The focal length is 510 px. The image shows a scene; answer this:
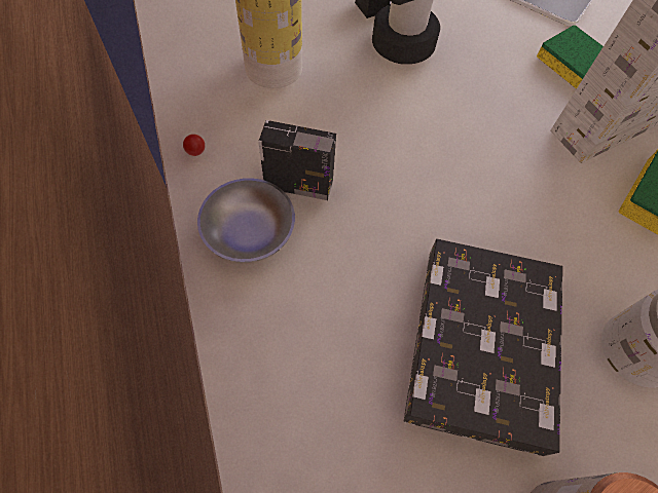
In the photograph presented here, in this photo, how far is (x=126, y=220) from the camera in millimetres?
730

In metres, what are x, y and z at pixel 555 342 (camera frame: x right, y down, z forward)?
(0.213, 0.091, 0.482)

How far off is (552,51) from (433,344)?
0.452 m

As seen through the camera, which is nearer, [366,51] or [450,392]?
[450,392]

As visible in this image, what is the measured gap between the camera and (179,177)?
1.951 feet

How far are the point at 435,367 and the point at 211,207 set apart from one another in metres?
0.287

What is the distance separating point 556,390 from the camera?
0.461 meters

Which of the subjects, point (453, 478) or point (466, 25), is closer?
point (453, 478)

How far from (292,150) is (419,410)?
10.89 inches

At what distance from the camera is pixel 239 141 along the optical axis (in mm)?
622

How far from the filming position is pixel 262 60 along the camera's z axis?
0.623m

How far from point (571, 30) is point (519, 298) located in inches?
16.71

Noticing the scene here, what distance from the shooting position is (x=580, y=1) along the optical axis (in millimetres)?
752

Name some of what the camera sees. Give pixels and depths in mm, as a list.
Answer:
- box [297, 158]: 528 mm
- bowl [246, 220]: 567 mm
- ball [193, 145]: 589 mm

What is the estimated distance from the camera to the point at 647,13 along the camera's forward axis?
47.5cm

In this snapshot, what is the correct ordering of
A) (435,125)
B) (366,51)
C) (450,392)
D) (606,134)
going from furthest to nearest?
(366,51), (435,125), (606,134), (450,392)

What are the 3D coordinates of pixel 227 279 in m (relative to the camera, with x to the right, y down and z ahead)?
(-0.106, 0.035, 0.537)

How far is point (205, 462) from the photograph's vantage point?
0.882m
